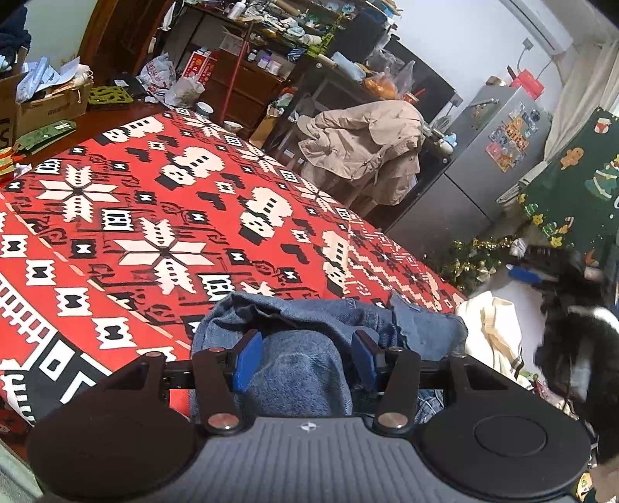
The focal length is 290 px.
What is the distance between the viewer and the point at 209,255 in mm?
297

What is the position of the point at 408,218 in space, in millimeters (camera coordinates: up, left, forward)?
(336, -644, 1771)

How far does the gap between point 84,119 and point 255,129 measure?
111.0cm

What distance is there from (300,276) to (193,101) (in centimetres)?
187.0

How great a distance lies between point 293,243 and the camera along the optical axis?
1.322 ft

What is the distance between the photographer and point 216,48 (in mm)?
1537

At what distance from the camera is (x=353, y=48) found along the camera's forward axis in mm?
1333

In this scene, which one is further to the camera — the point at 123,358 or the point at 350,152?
the point at 350,152

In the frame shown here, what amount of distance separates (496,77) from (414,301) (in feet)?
6.719

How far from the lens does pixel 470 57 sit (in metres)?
1.425

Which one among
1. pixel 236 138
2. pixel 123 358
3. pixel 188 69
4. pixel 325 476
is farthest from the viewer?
pixel 188 69

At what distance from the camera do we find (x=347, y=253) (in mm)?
472

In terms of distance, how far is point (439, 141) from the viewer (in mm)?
1530

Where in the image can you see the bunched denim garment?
(309, 348)

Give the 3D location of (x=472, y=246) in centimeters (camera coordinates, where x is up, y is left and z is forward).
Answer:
(14.7, -99.9, 156.5)

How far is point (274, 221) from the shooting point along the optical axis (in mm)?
408

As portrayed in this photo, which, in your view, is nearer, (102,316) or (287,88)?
(102,316)

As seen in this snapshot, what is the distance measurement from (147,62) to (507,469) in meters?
2.401
